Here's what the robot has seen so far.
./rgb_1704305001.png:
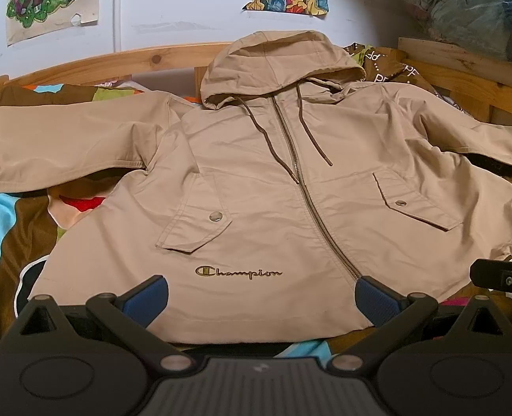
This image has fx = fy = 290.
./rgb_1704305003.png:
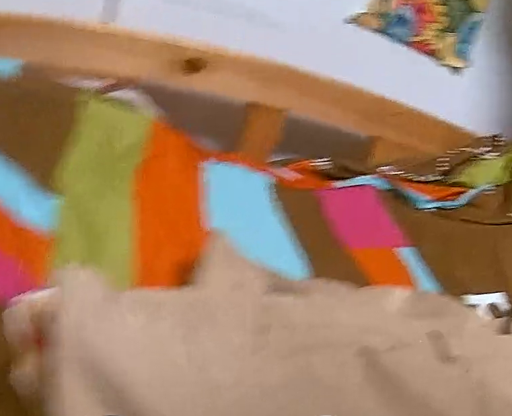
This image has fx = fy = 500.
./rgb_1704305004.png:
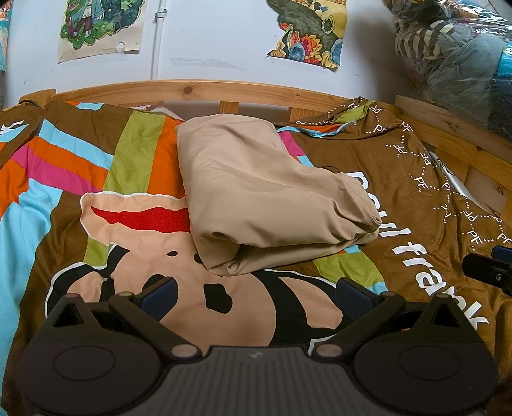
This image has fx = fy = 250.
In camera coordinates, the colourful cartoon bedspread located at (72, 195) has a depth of 0.278 m.
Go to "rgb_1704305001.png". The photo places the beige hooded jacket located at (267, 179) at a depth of 0.360 m.
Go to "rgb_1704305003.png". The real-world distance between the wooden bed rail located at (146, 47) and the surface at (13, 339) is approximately 0.388 m.
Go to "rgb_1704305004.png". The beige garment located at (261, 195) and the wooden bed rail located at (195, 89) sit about 0.416 m from each other.
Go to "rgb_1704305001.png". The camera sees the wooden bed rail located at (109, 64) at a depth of 0.521 m.
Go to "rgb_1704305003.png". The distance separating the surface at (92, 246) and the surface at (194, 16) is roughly 0.364 m.
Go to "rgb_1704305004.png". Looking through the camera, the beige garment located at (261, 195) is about 0.274 m away.
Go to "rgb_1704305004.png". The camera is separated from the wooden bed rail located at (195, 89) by 0.544 m.
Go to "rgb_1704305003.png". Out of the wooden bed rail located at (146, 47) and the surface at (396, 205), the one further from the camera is the surface at (396, 205).
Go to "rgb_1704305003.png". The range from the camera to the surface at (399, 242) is 0.560 m.
